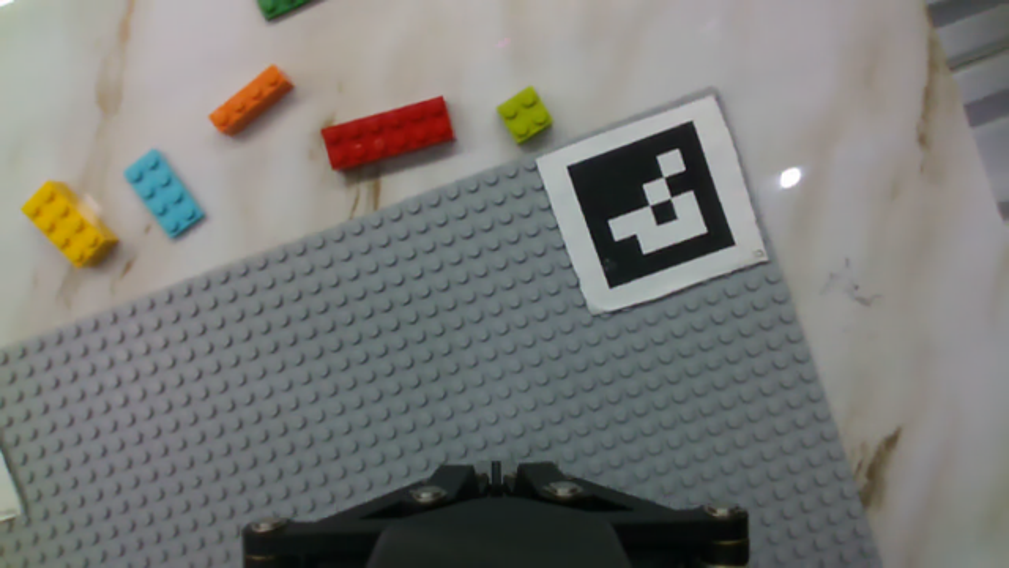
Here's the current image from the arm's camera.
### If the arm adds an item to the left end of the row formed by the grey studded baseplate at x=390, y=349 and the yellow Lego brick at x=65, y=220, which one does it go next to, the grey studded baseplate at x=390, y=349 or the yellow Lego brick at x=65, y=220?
The yellow Lego brick.

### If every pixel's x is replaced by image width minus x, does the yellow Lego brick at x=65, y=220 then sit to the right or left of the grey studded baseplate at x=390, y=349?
Right.

